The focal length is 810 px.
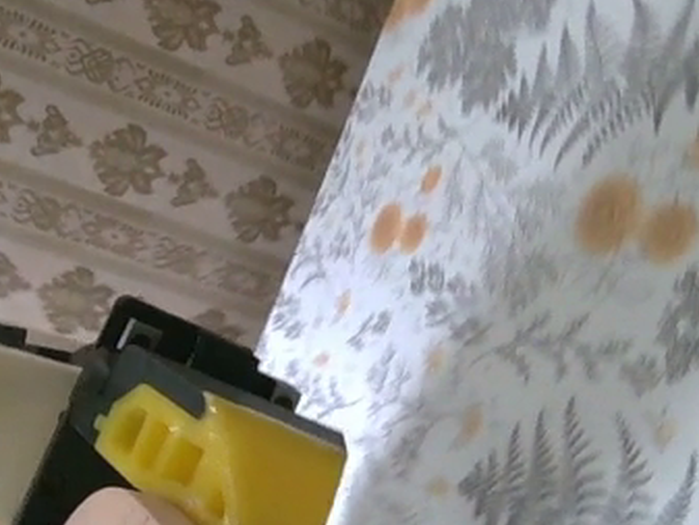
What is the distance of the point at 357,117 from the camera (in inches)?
27.99

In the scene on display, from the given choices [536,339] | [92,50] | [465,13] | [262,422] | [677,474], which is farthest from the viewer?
[92,50]

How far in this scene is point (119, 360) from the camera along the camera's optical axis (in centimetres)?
19.0

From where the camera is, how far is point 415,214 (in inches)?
22.56

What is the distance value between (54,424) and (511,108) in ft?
1.220

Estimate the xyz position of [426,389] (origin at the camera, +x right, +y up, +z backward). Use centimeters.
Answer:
(4.6, -7.7, -49.5)

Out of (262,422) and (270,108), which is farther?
(270,108)

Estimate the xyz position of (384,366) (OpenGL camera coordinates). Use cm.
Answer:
(2.3, -7.0, -54.5)

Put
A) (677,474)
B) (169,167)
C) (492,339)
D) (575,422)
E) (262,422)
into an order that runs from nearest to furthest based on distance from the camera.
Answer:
(262,422) < (677,474) < (575,422) < (492,339) < (169,167)

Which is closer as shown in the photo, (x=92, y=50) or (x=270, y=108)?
(x=92, y=50)

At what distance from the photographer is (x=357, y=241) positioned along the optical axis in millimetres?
636

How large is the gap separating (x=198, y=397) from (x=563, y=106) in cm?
35.7

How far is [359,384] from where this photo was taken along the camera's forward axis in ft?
1.851

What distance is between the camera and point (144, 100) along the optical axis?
0.735 m

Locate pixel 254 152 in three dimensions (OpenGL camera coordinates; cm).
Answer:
(-9.3, 10.6, -78.6)

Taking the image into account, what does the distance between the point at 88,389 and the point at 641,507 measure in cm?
24.3

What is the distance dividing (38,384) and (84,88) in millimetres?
553

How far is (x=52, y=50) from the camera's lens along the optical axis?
2.280 feet

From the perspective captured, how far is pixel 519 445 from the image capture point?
412 millimetres

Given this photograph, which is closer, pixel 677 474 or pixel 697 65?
pixel 677 474

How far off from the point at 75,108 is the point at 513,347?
468 millimetres

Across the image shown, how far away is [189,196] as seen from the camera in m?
0.771

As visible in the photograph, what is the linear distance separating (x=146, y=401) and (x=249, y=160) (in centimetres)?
62.4
